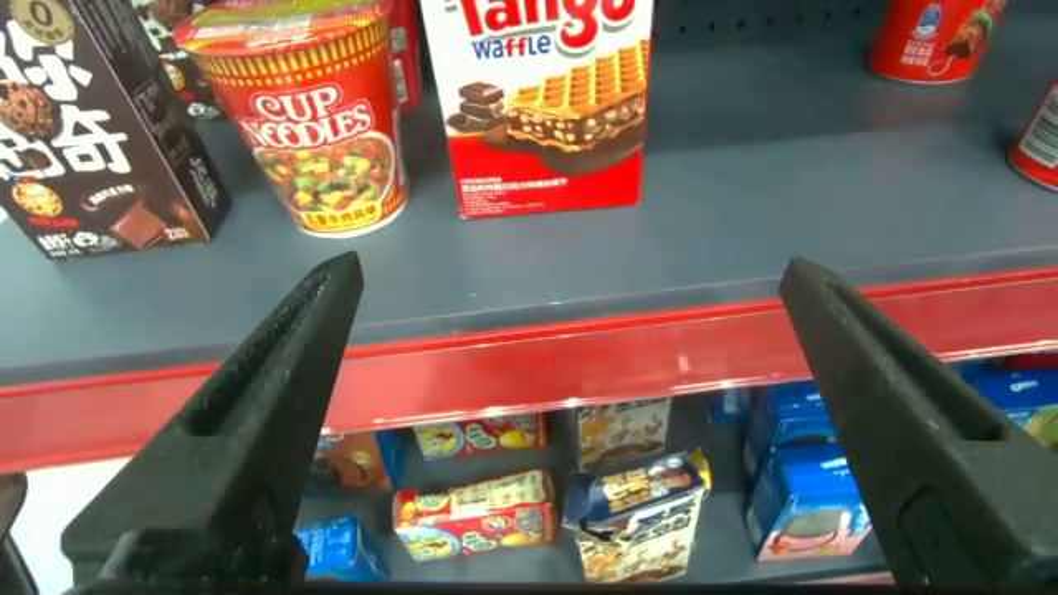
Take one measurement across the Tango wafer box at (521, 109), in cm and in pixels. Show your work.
Actual size ≈ 9.7 cm
Endpoints: (442, 109), (645, 109)
Size in pixels = 645 − 442 = 203 px
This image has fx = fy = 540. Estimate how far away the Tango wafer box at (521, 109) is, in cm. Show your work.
Distance = focal length × actual size ÷ size in pixels = 540 × 9.7 ÷ 203 = 25.8 cm
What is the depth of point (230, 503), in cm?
6.9
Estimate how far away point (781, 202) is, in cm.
29.3
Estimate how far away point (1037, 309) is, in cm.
24.9
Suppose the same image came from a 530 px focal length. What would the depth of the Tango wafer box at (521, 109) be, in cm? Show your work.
Distance = focal length × actual size ÷ size in pixels = 530 × 9.7 ÷ 203 = 25.3 cm
